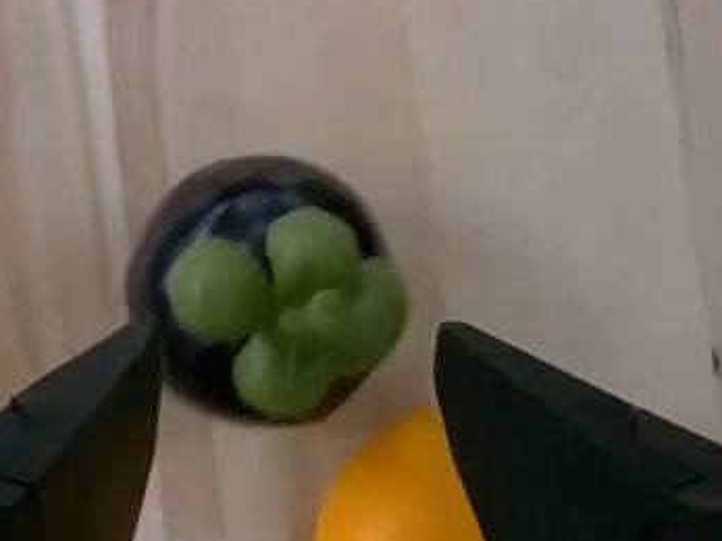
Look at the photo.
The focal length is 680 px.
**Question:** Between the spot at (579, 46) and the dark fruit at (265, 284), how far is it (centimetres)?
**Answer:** 15.1

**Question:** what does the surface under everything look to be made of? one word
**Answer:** Wood

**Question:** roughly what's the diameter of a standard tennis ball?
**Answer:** About 6.7 cm

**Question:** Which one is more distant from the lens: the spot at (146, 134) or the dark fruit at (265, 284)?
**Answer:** spot at (146, 134)

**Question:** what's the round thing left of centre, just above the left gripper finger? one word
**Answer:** Mangosteen

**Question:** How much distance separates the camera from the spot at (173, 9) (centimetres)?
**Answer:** 18.0

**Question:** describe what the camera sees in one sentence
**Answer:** A dark mangosteen with a green top sits on a pale wooden surface, with part of a rounded orange object below it and two black gripper fingers at the bottom.

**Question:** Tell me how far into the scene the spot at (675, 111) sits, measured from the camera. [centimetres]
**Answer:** 23.5

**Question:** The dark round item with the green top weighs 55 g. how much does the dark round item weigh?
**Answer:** 55 g

